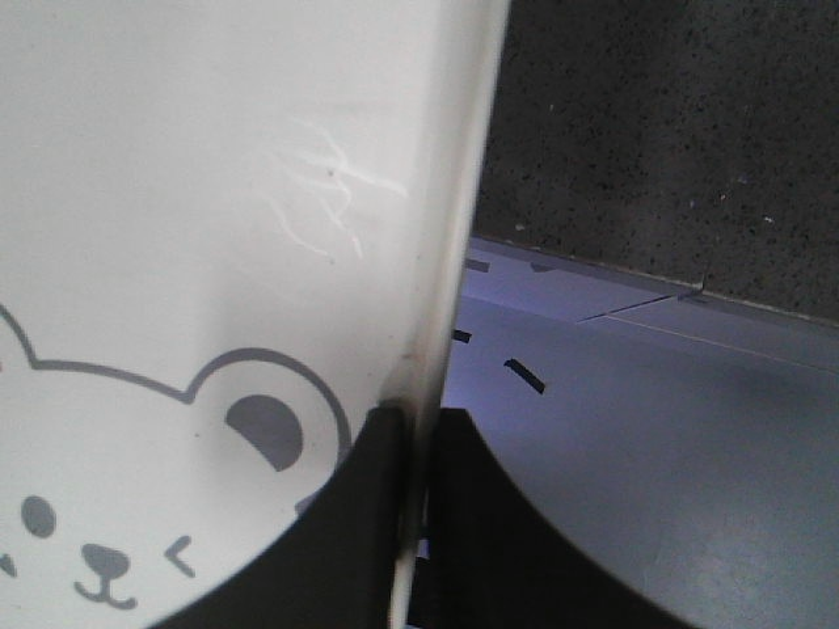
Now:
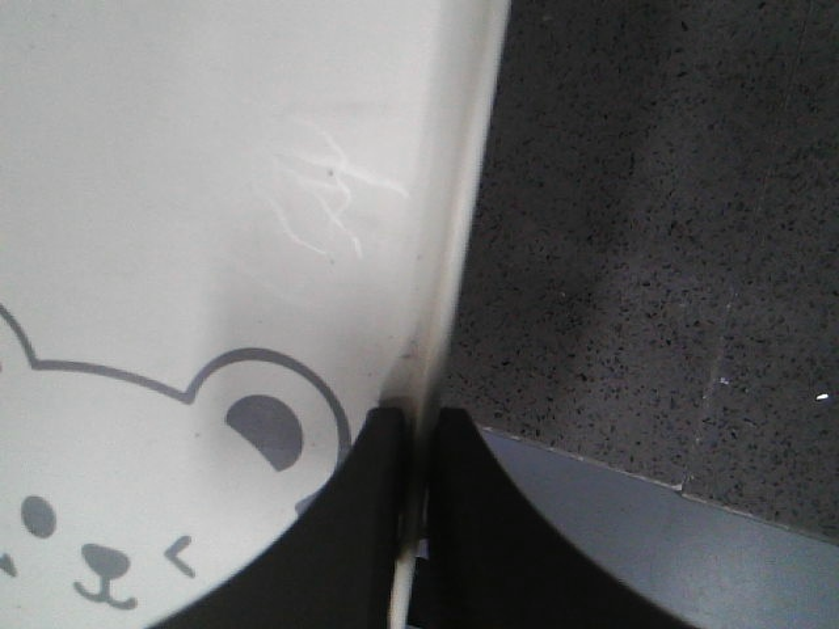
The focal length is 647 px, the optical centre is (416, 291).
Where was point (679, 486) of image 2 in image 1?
[700, 285]
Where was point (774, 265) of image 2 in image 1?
[787, 66]
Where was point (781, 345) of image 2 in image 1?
[797, 142]
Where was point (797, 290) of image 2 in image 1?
[811, 89]
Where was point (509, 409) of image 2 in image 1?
[531, 220]
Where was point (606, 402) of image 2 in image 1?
[626, 208]
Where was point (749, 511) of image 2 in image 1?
[769, 304]
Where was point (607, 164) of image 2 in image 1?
out of view
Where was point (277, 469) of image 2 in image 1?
moved
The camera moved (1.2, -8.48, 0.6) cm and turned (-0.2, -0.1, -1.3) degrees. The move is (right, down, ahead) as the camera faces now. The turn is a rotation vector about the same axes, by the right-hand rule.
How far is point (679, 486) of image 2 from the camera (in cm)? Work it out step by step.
In image 1: (700, 285)
Lens distortion: small
Without the rotation = (700, 285) rotated by (0.2, 0.1, 1.3) degrees = (701, 289)
Parallax in y = 289 - 486 = -197 px
Pixels from centre = 289 - 291 = -2 px
Depth = (focal length * move down - pixels from centre * move ahead) / parallax = (647 * (-8.48) - (-2) * 0.6) / (-197) = (-5486.56 - (-1.2)) / (-197) = -5485.36 / (-197) = 27.8 cm
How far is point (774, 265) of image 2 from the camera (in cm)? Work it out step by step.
In image 1: (787, 66)
Lens distortion: small
Without the rotation = (787, 66) rotated by (0.2, 0.1, 1.3) degrees = (794, 72)
Parallax in y = 72 - 265 = -193 px
Pixels from centre = 72 - 291 = -219 px
Depth = (focal length * move down - pixels from centre * move ahead) / parallax = (647 * (-8.48) - (-219) * 0.6) / (-193) = (-5486.56 - (-131.4)) / (-193) = -5355.16 / (-193) = 27.7 cm
